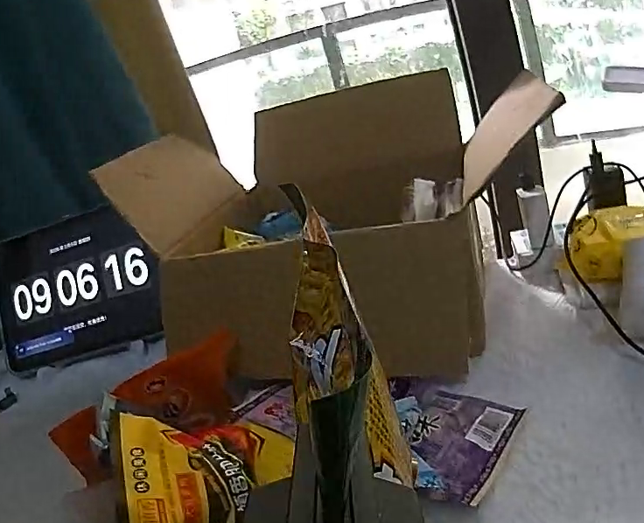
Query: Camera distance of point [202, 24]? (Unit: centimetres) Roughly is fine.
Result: about 202 centimetres
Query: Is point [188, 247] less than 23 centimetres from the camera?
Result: no
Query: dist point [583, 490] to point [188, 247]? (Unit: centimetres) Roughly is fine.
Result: about 41 centimetres
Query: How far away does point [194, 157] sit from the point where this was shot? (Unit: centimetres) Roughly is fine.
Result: about 64 centimetres
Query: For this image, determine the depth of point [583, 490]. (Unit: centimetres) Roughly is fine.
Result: about 28 centimetres
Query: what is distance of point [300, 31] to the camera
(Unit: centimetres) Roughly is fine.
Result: about 197 centimetres
